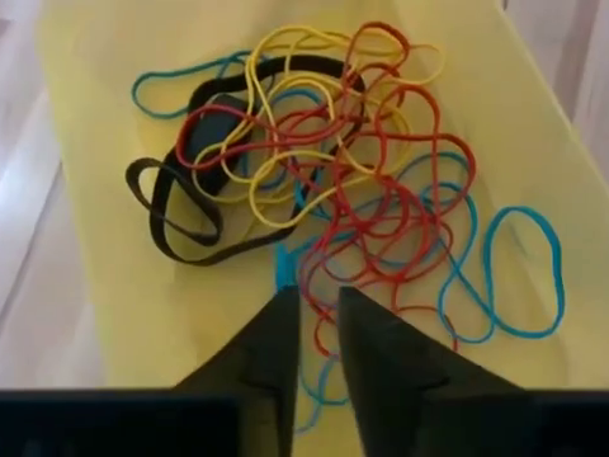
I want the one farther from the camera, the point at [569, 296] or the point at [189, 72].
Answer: The point at [189, 72].
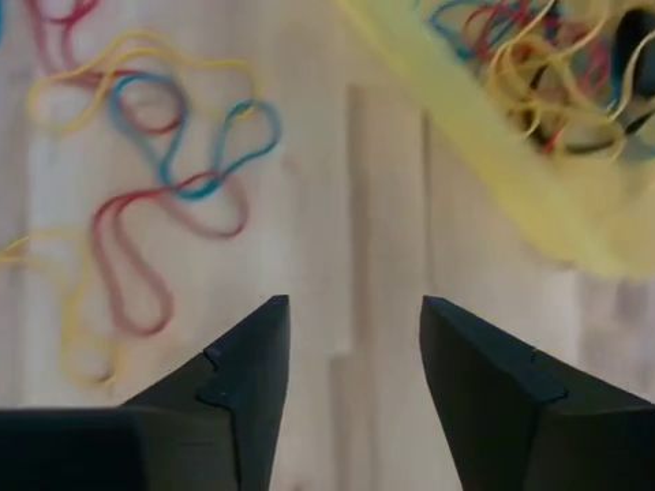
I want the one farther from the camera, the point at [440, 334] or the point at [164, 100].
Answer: The point at [164, 100].
